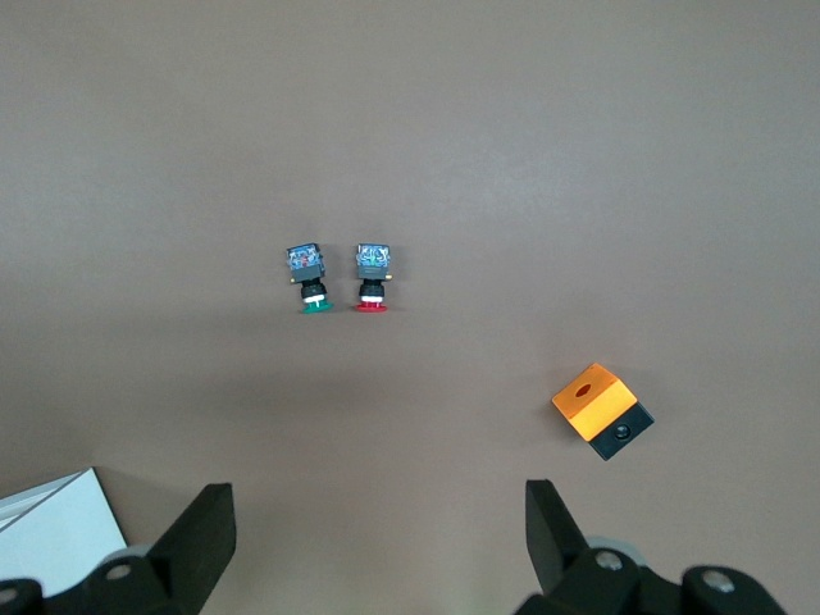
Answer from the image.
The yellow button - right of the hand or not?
Yes.
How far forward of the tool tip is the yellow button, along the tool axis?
To be level with the yellow button, the gripper must still advance 365 millimetres.
